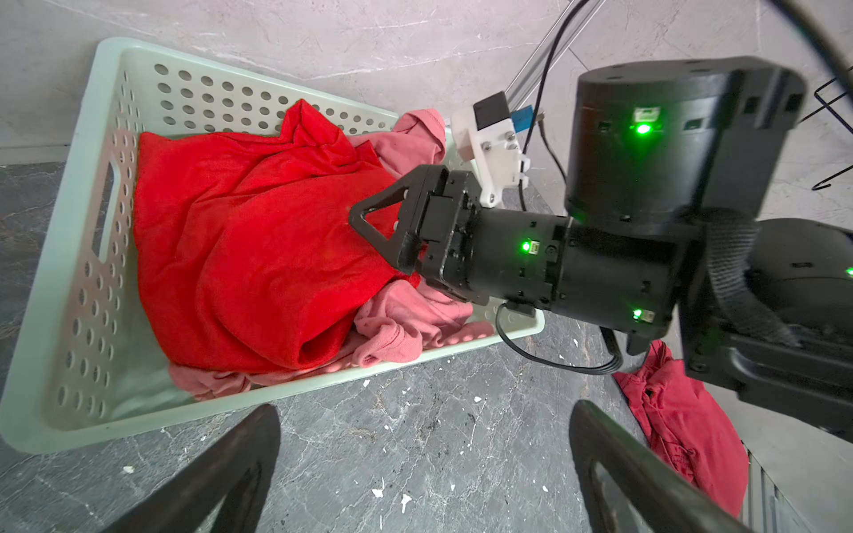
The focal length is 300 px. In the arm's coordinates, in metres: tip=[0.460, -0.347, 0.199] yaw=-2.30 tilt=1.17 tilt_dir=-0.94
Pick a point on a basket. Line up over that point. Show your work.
Basket: pixel (90, 389)
Where the gripper would land: (314, 470)
Gap right in the image ≈ -0.130 m
Gap up in the image ≈ 0.027 m
Image right, in the arm's axes = (cos(yaw), sin(yaw)) = (cos(-2.30), sin(-2.30)) = (-0.666, -0.746)
Image up, in the arm's axes = (-sin(yaw), cos(yaw)) = (0.746, -0.666)
Move = gap right × image right + gap up × image up = -0.130 × (-0.666, -0.746) + 0.027 × (0.746, -0.666) = (0.107, 0.079) m
Target = tip + move = (0.460, -0.347) + (0.107, 0.079) = (0.567, -0.268) m
Distance to move = √(0.107² + 0.079²) = 0.133 m
Lined up before moving (within 0.02 m)? 0.133 ≥ 0.02, so no
